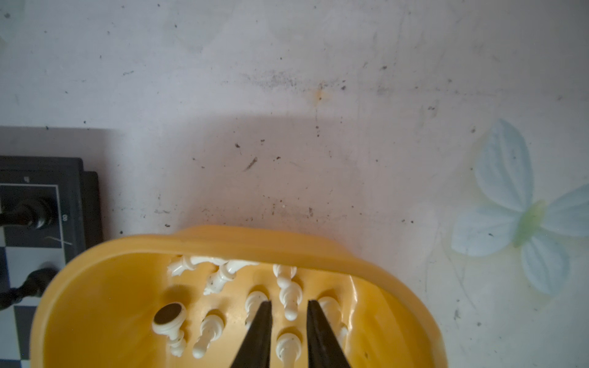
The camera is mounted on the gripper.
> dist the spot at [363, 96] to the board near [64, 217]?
about 8 in
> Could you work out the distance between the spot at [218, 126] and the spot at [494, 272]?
about 8 in
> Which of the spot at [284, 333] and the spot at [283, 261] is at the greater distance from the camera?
the spot at [284, 333]
